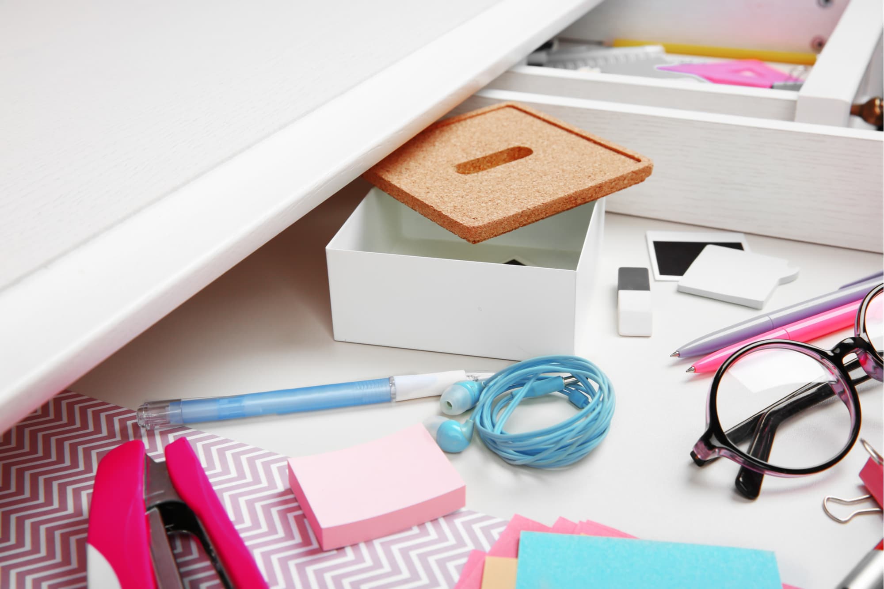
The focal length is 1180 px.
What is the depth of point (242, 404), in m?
0.474
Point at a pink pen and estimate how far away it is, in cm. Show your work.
Location: (787, 332)
Endpoints: (688, 368), (858, 308)
Size in the image = √((858 − 688)² + (368 − 308)²) = 180 px
Actual size ≈ 7.7 cm
Depth = focal length × actual size / size in the image = 1180 × 7.7 / 180 = 50.5 cm
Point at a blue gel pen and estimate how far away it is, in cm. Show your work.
Location: (299, 400)
Endpoints: (139, 416), (489, 373)
Size in the image = √((489 − 139)² + (416 − 373)²) = 353 px
Actual size ≈ 14.3 cm
Depth = focal length × actual size / size in the image = 1180 × 14.3 / 353 = 47.8 cm
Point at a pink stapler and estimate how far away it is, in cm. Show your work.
Location: (154, 515)
Endpoints: (93, 491), (266, 583)
Size in the image = √((266 − 93)² + (583 − 491)²) = 196 px
Actual size ≈ 6.8 cm
Depth = focal length × actual size / size in the image = 1180 × 6.8 / 196 = 40.9 cm
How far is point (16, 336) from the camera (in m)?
0.385
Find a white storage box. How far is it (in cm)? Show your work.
Location: (463, 281)
Endpoints: (330, 279), (590, 286)
Size in the image = √((590 − 330)² + (286 − 279)²) = 260 px
Actual size ≈ 11.1 cm
Depth = focal length × actual size / size in the image = 1180 × 11.1 / 260 = 50.4 cm
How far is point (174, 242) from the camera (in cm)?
42.8
